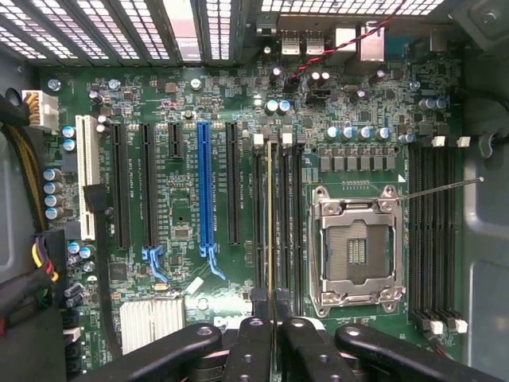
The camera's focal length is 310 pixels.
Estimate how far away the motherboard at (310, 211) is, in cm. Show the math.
Real size: about 31.5 cm
Edge pixels: (51, 220), (460, 206)
Size in pixels = sqrt((460 - 51)^2 + (220 - 206)^2) = 409 px
Depth = focal length * real size / size in pixels = 310 * 31.5 / 409 = 23.9 cm
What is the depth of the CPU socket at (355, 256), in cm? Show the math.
Real size: about 8.4 cm
Edge pixels: (354, 198), (357, 304)
Size in pixels = sqrt((357 - 354)^2 + (304 - 198)^2) = 106 px
Depth = focal length * real size / size in pixels = 310 * 8.4 / 106 = 24.6 cm
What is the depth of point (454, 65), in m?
0.250
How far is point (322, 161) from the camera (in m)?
0.238
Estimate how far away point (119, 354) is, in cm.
22.8
